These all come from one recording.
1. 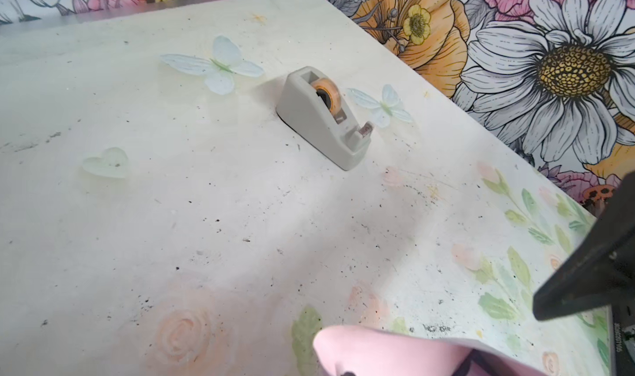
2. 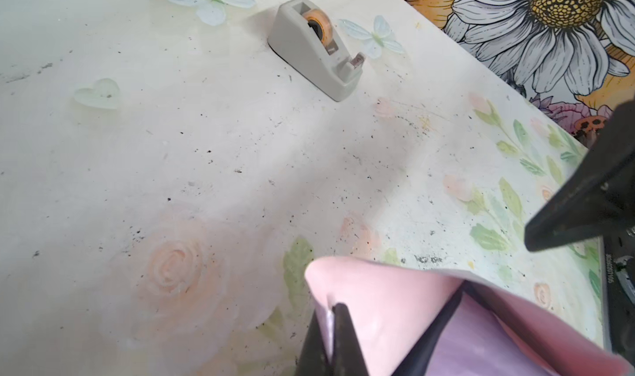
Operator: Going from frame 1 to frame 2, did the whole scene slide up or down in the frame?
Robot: up
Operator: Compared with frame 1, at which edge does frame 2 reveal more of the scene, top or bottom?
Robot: bottom
